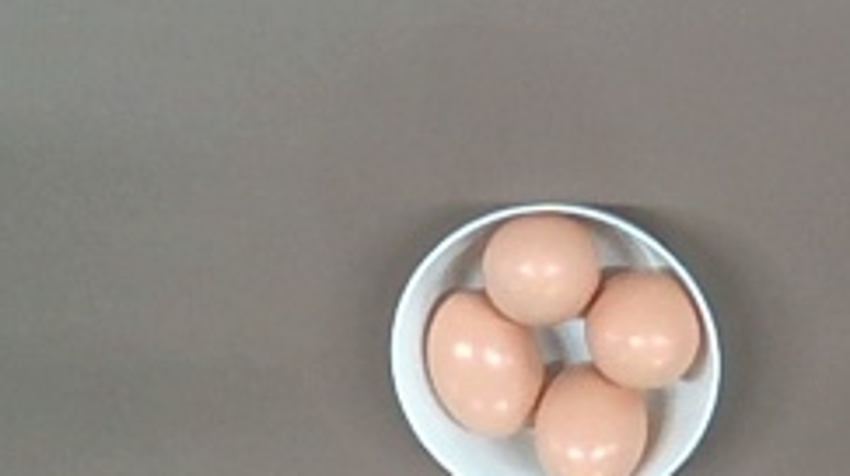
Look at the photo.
Query: Is the small smooth orange-brown egg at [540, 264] thinner than 9 cm across? Format: JSON
Result: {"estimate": true}
Query: What vertical direction in the picture is the white bowl at [501, 467] from the small smooth orange-brown egg, up or down? Format: JSON
Result: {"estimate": "down"}
